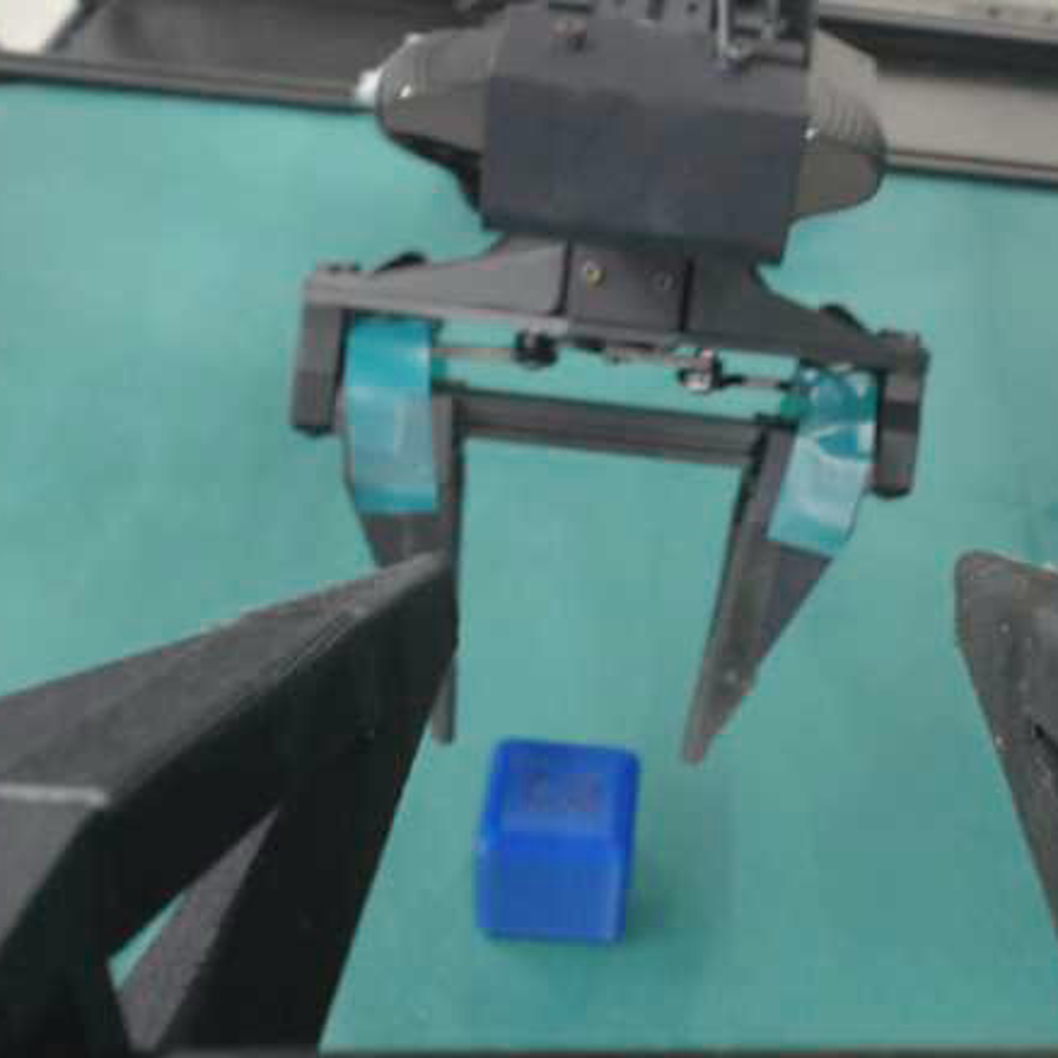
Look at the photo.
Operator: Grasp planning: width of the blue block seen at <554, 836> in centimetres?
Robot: About 3.9 centimeters
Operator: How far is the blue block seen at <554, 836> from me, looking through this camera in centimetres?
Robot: About 39.2 centimeters
